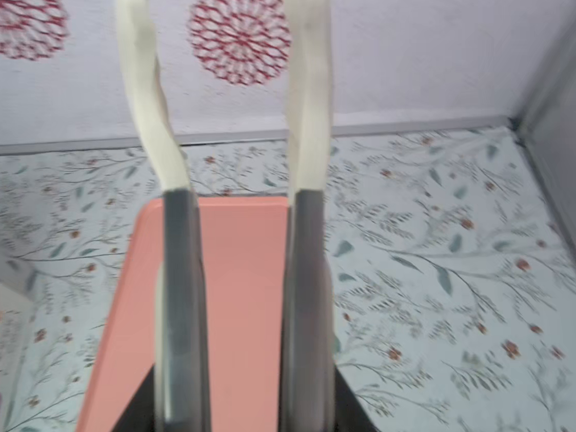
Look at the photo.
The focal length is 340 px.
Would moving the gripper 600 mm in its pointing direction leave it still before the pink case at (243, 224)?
No

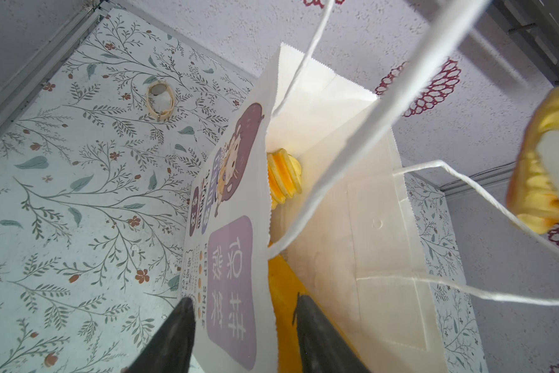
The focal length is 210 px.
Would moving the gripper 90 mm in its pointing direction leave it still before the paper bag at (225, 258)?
No

